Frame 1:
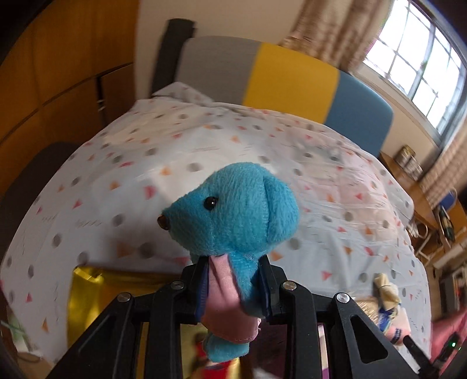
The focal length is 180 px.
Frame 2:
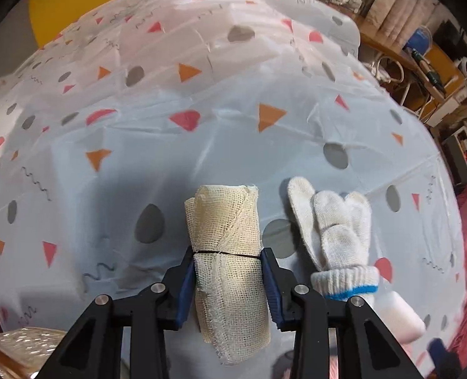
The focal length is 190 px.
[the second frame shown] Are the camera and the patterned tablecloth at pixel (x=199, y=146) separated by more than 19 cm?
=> no
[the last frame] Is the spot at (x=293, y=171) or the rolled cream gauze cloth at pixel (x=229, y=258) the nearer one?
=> the rolled cream gauze cloth at pixel (x=229, y=258)
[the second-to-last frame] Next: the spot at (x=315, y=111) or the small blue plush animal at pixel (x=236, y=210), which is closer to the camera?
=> the small blue plush animal at pixel (x=236, y=210)
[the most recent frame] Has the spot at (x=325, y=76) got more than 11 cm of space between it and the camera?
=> yes
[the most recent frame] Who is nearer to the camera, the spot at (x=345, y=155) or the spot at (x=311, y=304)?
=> the spot at (x=311, y=304)
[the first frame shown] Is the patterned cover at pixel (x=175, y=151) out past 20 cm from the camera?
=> yes
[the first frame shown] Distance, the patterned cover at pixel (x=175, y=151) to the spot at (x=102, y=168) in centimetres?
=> 21.8 cm
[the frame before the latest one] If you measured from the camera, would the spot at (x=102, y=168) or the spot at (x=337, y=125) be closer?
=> the spot at (x=102, y=168)
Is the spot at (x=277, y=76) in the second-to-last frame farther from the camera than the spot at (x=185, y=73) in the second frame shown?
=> yes
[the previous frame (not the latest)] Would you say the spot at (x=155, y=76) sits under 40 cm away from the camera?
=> no
